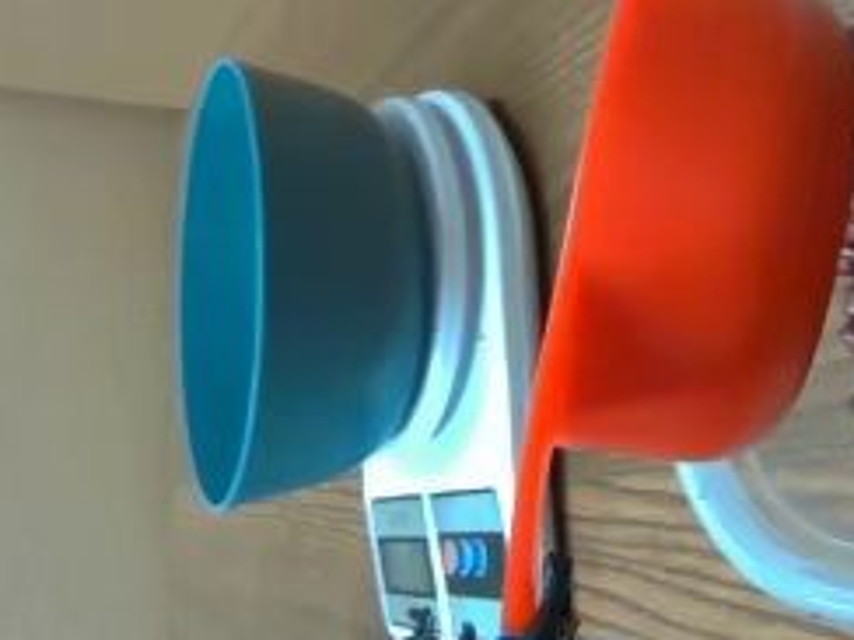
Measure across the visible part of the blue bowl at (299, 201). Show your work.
Actual size ≈ 13.8 cm
Edges: (304, 82), (304, 484)
Size in the image = 484 − 82 = 402 px
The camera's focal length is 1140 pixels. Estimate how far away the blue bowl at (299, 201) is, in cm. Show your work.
Depth = focal length × actual size / size in the image = 1140 × 13.8 / 402 = 39.1 cm
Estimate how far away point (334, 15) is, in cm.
67.3
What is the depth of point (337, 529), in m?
0.625
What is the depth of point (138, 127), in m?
1.168
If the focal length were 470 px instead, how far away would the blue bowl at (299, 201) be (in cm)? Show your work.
Depth = focal length × actual size / size in the image = 470 × 13.8 / 402 = 16.1 cm
